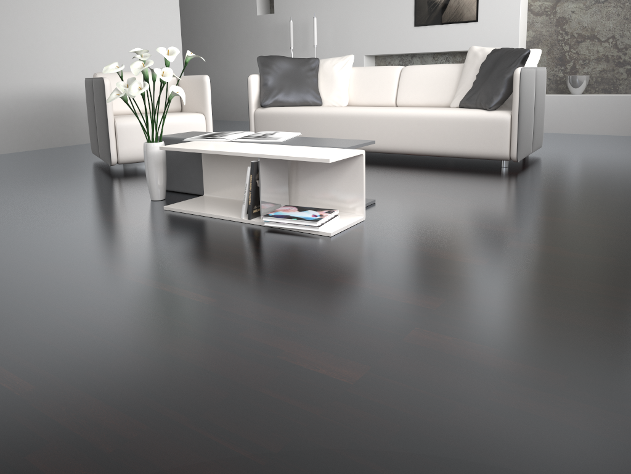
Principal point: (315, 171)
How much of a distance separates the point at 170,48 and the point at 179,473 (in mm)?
2195

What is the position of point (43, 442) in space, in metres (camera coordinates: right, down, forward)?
(-0.49, 0.48, 0.97)

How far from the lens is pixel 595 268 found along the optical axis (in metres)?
1.77

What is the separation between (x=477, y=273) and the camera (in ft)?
5.73

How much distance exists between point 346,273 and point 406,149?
2.28m

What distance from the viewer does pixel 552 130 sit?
5.59 m

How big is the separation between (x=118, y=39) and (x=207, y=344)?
5.20 metres

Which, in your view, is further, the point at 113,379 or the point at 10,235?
the point at 10,235

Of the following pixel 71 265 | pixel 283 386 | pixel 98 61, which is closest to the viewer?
pixel 283 386

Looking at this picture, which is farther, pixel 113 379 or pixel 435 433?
pixel 113 379

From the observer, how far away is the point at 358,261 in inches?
73.8

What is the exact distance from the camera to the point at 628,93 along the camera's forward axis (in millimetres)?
5390

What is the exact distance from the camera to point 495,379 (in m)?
1.14

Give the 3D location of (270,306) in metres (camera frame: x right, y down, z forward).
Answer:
(-0.13, 0.38, 1.53)

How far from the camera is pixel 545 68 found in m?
4.08

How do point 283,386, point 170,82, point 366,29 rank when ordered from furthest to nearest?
point 366,29, point 170,82, point 283,386

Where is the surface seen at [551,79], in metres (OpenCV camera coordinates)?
(2.52, -0.98, 5.78)

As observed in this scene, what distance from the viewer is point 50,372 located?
1.21 meters

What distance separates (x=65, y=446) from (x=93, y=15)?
17.6 feet

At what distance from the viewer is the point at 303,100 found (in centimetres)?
465

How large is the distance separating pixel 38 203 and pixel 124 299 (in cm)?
158

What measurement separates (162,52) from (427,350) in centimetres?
198

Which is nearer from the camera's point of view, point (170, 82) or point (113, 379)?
point (113, 379)
